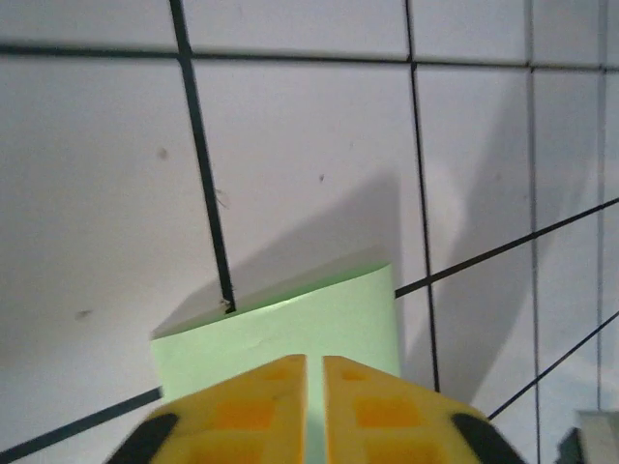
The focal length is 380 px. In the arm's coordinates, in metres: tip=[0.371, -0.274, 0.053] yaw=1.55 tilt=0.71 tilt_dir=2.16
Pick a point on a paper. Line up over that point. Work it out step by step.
Paper: pixel (291, 324)
Going straight down, the gripper lands at: (236, 325)
Gap right in the picture ≈ 0.022 m
Gap up in the picture ≈ -0.004 m
Picture right, in the arm's axes = (cos(yaw), sin(yaw)) = (cos(1.55), sin(1.55)) = (0.021, 1.000)
Picture up, in the arm's axes = (-sin(yaw), cos(yaw)) = (-1.000, 0.021)
Move = gap right × picture right + gap up × picture up = 0.022 × (0.021, 1.000) + (-0.004) × (-1.000, 0.021) = (0.004, 0.022) m
Goal = tip + move = (0.371, -0.274) + (0.004, 0.022) = (0.375, -0.252) m
Length of the move = √(0.004² + 0.022²) = 0.022 m
Lined up to begin with (within 0.02 m)? 0.022 ≥ 0.02, so no
